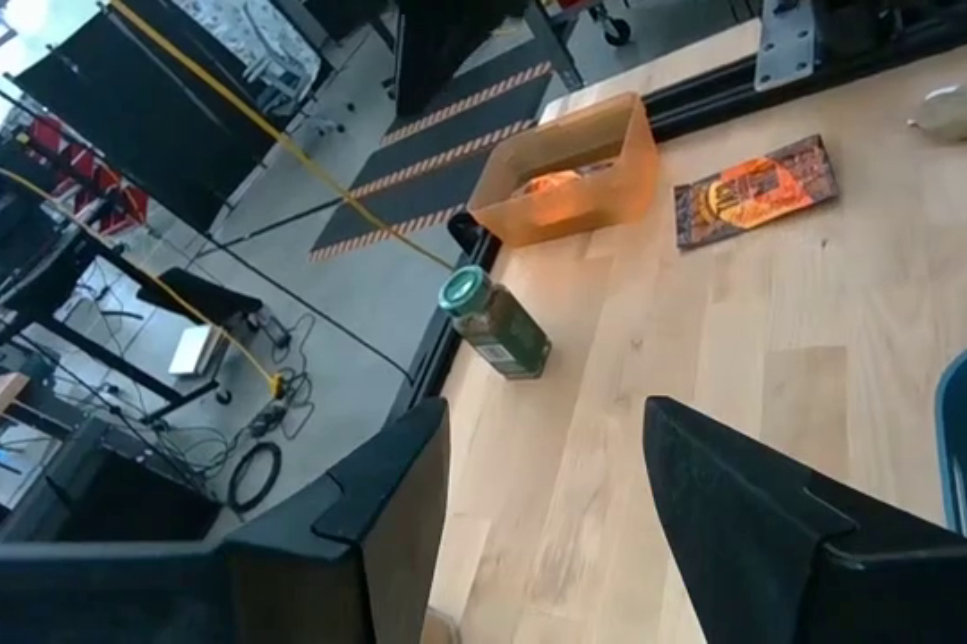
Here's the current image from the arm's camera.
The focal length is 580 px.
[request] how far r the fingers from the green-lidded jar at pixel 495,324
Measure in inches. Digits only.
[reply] 14.2
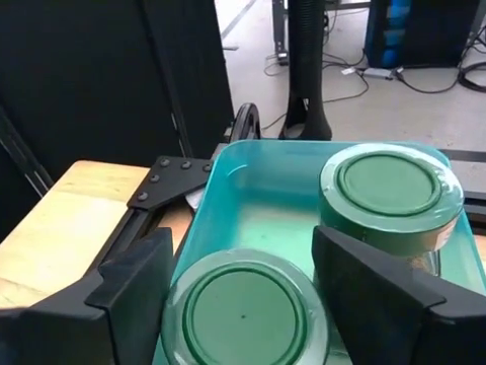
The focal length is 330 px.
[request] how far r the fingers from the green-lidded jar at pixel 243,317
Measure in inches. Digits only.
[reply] 1.2
